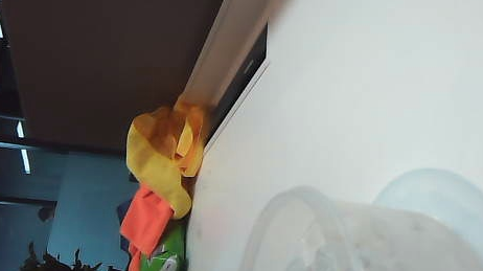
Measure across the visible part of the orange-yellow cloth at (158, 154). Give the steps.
Physical span ≈ 13.9 cm
Edges: (127, 147), (200, 164)
Apparent span = √((200 − 127)² + (164 − 147)²) = 75 px
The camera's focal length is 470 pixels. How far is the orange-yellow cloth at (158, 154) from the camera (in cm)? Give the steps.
Distance = focal length × physical span / apparent span = 470 × 13.9 / 75 = 87.1 cm
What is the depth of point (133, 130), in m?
0.880
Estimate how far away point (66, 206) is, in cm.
294.3
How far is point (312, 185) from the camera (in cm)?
39.6
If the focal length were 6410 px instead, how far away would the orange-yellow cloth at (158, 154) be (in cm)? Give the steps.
Distance = focal length × physical span / apparent span = 6410 × 13.9 / 75 = 1188.0 cm
